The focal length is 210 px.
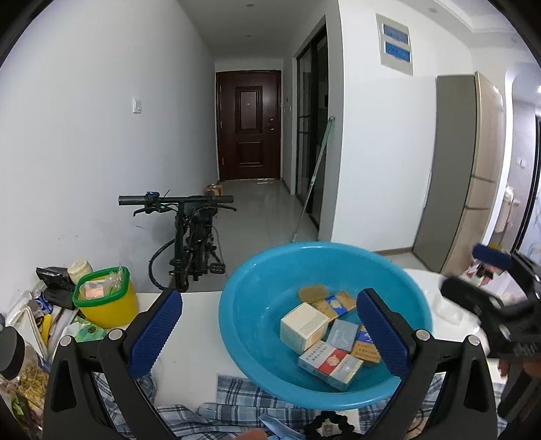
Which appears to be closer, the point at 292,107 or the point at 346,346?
the point at 346,346

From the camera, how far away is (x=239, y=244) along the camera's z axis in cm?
207.0

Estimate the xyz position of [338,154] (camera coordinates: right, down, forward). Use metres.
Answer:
(0.488, -0.475, 1.410)

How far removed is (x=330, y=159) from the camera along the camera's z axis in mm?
1561

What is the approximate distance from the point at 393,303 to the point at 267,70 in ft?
13.589

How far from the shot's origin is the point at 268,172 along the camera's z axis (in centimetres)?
408.5

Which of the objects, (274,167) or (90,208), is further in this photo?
(274,167)

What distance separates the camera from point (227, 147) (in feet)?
12.462

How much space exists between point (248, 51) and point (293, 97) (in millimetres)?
1351

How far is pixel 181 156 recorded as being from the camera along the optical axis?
1781 mm

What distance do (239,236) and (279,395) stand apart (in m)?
2.077

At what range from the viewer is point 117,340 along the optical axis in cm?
5.4

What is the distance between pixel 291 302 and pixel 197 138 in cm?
242.3

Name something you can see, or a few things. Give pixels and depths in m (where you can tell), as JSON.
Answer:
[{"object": "white table", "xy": [194, 339], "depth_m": 0.319}, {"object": "folding bike", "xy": [188, 236]}, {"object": "blue plastic basin", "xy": [256, 305], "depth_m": 0.358}, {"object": "plaid cloth", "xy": [201, 408]}]

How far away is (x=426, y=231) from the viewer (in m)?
1.560

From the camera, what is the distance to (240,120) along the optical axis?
360.8cm

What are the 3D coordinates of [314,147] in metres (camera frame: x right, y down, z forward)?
(0.532, -0.888, 2.432)

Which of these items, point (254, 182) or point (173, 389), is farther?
point (254, 182)
